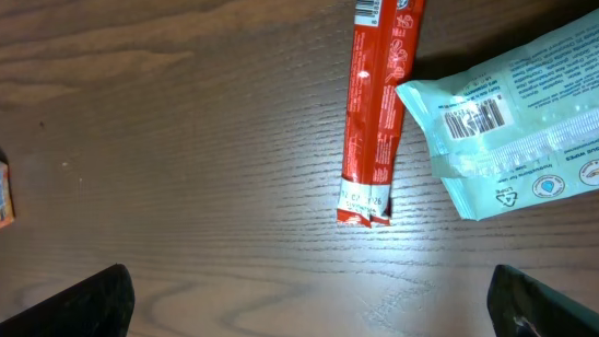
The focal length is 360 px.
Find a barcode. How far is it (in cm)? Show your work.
Position in the image: (476, 119)
Edge pixels: (470, 105), (479, 132)
Apparent size = sqrt((479 - 470)^2 + (132 - 105)^2) = 28 px
Physical size: about 1.3 cm
Distance = focal length * physical size / apparent size = 360 * 1.3 / 28 = 16.7 cm
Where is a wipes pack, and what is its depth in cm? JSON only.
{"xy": [539, 125], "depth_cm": 14.9}
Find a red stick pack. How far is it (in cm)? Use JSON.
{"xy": [390, 3], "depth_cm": 15.7}
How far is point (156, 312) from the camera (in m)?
0.346
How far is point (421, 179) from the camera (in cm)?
20.3
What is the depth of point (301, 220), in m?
0.241
